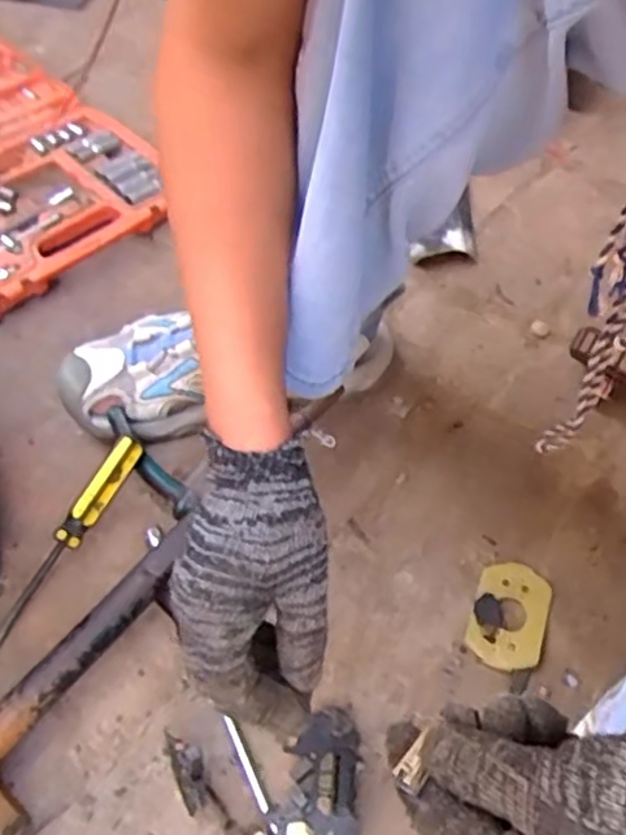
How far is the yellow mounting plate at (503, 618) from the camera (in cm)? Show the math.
Edges: (509, 562), (509, 674)
Actual size ~ 7.7 cm
Size in the image = 674 - 562 = 112 px
Focal length ~ 750 px
Depth = focal length * actual size / size in the image = 750 * 7.7 / 112 = 51.6 cm
